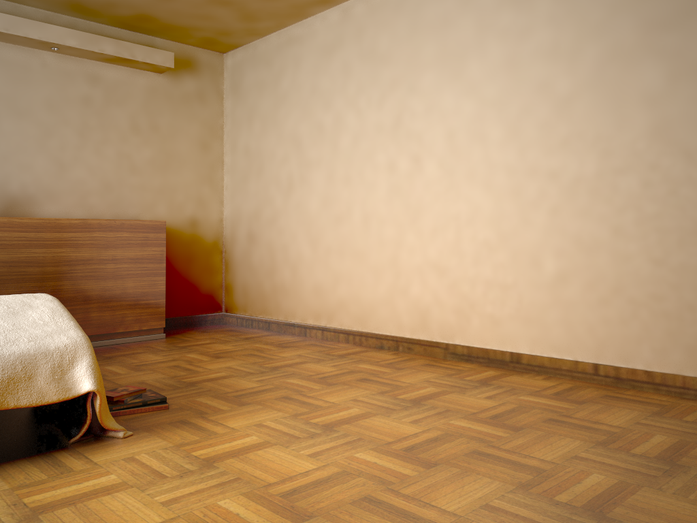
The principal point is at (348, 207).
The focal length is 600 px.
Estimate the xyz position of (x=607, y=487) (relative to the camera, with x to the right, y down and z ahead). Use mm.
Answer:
(740, 800, 1719)

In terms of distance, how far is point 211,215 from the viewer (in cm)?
540

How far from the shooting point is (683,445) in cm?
207

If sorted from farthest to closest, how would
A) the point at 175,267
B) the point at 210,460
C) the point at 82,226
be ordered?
the point at 175,267, the point at 82,226, the point at 210,460

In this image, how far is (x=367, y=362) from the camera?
356 cm

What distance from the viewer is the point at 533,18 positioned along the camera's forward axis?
3.30m

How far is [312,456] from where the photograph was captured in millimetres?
1991

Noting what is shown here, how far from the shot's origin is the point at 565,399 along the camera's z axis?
2.68m

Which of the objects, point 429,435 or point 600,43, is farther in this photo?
point 600,43

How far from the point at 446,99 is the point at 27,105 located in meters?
3.02

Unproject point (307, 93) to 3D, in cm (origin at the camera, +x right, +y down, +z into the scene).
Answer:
(-32, -89, 469)

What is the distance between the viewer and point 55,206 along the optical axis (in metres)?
4.49

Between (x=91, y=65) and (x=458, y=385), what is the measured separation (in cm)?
369

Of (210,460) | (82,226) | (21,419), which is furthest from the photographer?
(82,226)

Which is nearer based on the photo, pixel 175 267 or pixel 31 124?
pixel 31 124

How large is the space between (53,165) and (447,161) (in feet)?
9.60

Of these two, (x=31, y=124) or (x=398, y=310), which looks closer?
(x=398, y=310)

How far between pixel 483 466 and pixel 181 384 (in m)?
1.73

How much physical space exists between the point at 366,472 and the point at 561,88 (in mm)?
2232

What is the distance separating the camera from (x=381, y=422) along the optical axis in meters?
2.36

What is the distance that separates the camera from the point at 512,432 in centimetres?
222

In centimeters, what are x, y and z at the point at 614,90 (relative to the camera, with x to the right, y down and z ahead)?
(131, -58, 297)

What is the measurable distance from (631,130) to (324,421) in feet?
6.49
